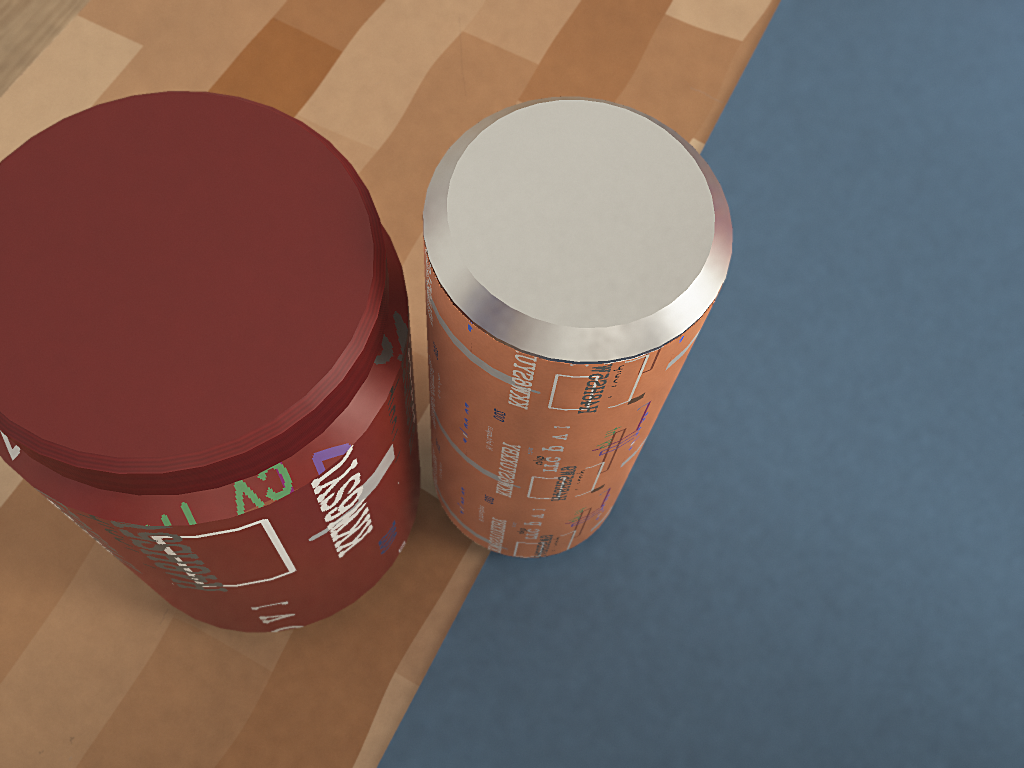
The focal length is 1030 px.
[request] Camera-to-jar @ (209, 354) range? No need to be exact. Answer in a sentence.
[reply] That's 169 millimetres.
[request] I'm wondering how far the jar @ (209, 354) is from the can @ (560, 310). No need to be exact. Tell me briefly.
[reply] Around 58 millimetres.
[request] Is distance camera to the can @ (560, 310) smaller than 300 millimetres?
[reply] yes
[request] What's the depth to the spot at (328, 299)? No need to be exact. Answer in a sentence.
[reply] It's about 174 millimetres away.
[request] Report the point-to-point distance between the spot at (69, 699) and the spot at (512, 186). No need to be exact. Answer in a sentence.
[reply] I get 184 millimetres.
